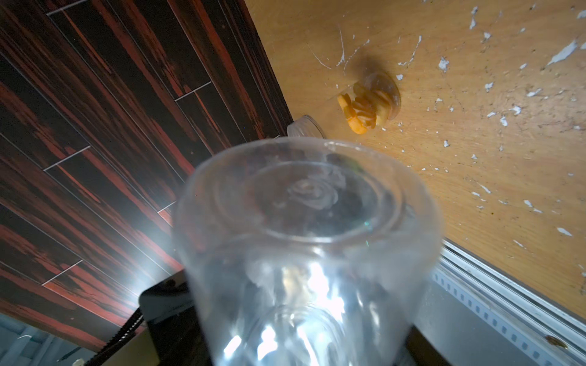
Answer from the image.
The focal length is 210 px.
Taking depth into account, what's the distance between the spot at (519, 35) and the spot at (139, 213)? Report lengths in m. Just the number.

0.809

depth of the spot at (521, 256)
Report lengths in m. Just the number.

0.217

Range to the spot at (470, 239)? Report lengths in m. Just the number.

0.268

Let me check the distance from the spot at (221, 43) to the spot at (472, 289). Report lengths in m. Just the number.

0.734

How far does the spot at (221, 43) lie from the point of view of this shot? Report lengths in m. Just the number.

0.560

